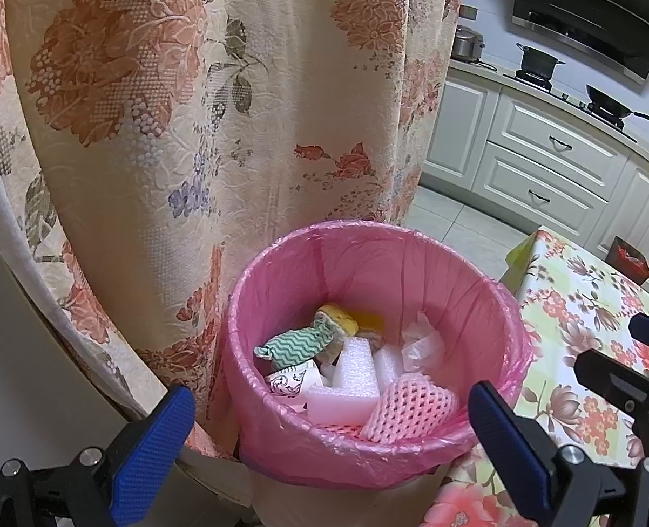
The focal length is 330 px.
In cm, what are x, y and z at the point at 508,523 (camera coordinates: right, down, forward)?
(15.5, 21.2, 18.1)

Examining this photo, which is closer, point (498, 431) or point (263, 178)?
point (498, 431)

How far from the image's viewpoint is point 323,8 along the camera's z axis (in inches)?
8.92

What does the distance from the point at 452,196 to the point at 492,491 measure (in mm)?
1820

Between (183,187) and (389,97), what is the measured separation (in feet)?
0.774

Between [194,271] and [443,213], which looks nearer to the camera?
[194,271]

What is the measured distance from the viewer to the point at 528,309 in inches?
14.54

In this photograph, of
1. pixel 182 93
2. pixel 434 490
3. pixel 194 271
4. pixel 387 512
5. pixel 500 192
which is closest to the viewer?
pixel 182 93

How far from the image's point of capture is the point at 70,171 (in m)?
0.122

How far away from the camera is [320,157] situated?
1.082 ft

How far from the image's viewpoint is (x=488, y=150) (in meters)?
1.540

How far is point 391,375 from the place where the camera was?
1.122 ft

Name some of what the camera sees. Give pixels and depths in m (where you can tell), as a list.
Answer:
- pink foam net [409,405]
- bin [377,343]
- yellow sponge [339,316]: 0.374 m
- green zigzag wrapper [301,346]: 0.340 m
- pink bag [360,457]: 0.165 m
- flowered curtain [204,117]: 0.180 m

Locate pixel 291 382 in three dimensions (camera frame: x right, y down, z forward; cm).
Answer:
(-3.3, 11.4, 30.7)

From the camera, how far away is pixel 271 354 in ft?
1.053

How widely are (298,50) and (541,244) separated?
49.0 cm

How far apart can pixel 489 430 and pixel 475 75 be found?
69.80 inches

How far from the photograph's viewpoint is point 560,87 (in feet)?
4.781
